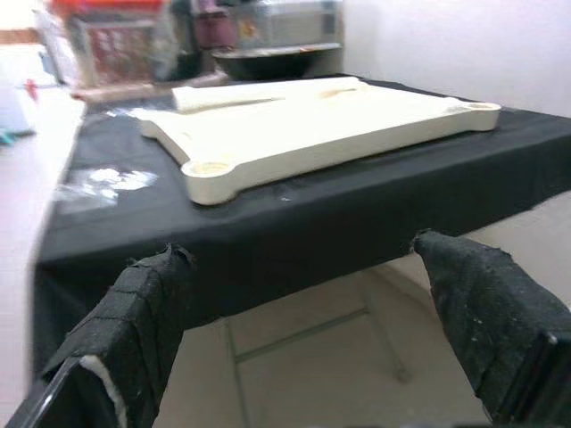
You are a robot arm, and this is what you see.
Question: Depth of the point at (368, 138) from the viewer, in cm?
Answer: 51.7 cm

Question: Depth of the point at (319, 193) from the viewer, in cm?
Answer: 42.9 cm

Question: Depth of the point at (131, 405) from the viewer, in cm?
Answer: 6.9 cm

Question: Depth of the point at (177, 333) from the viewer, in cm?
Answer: 9.3 cm

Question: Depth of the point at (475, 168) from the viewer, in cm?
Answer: 49.4 cm

